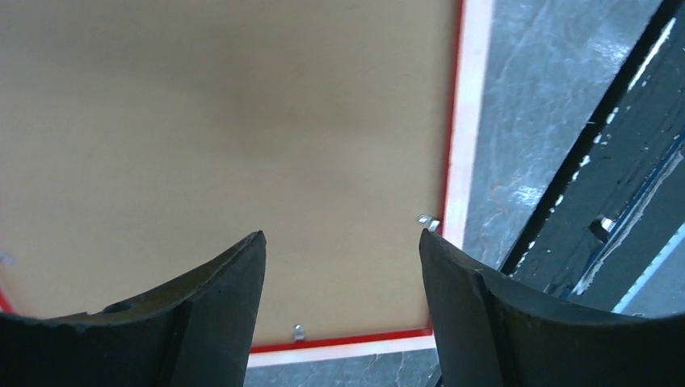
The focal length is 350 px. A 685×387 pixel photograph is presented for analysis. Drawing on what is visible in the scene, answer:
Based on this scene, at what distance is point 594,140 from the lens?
0.802 ft

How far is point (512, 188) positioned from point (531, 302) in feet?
0.656

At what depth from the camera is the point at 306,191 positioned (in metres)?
0.241

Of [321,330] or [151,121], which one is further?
[321,330]

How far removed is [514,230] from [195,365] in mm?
255

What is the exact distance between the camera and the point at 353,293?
0.935 feet

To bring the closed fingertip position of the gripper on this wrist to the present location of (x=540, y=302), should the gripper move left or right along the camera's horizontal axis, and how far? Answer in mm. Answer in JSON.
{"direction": "right", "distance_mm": 44}

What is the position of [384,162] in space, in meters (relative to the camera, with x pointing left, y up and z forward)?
(-0.025, 0.022, 0.237)

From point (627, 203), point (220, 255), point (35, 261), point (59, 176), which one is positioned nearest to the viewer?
point (220, 255)

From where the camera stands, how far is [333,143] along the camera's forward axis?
0.746 ft

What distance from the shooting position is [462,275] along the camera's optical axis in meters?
0.096

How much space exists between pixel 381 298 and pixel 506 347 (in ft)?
0.743

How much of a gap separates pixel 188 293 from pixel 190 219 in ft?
0.579

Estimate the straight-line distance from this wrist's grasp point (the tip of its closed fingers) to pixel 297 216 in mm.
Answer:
105

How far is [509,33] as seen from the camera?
0.207 meters

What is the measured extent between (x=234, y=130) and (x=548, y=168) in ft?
0.719

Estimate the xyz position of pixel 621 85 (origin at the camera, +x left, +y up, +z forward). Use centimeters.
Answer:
(-18.0, 7.3, 22.8)

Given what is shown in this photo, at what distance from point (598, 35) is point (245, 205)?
0.249 m

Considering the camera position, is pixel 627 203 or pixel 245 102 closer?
pixel 245 102

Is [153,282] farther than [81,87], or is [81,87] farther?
[153,282]

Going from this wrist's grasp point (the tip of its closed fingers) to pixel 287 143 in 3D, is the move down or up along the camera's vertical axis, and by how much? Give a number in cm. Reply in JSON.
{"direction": "up", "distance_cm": 5.2}

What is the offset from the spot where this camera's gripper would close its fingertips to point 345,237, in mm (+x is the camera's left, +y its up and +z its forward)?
(0, -13, 112)

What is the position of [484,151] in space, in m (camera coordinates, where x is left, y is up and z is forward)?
(-0.094, 0.030, 0.240)

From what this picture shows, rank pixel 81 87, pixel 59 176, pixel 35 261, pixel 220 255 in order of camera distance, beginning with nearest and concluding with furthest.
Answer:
pixel 220 255
pixel 81 87
pixel 59 176
pixel 35 261

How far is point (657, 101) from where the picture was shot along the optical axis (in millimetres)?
234

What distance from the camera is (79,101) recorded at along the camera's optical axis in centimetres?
20.2

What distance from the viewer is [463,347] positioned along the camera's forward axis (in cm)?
9.6
